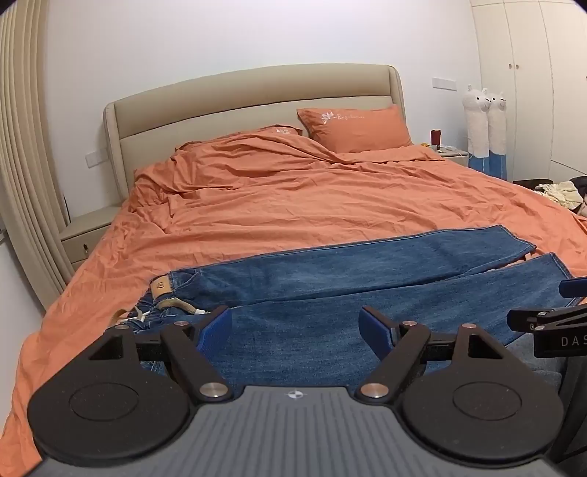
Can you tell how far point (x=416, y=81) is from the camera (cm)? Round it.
about 176 centimeters
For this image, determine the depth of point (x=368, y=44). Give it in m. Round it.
about 1.55 meters
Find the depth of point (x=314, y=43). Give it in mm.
about 1454 millimeters
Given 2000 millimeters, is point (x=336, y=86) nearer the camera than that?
yes
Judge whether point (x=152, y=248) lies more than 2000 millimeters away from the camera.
no
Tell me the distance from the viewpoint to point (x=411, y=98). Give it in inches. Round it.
about 71 inches
